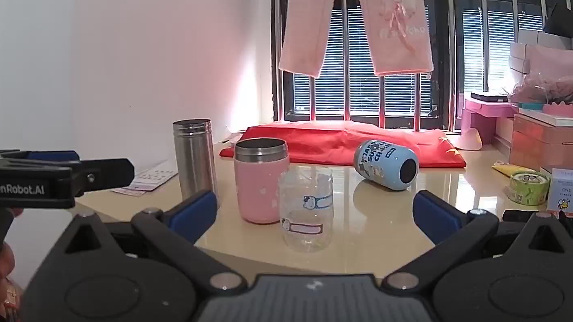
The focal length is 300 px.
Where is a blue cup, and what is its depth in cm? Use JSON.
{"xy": [388, 164], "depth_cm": 51.8}
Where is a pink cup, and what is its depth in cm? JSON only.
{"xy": [261, 160], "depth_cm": 39.8}
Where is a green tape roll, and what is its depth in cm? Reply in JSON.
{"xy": [528, 187], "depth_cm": 41.1}
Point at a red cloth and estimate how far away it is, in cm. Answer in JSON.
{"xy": [313, 142], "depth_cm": 85.5}
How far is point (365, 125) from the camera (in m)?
1.041
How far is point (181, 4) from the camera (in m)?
0.762
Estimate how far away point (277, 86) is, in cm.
123.3
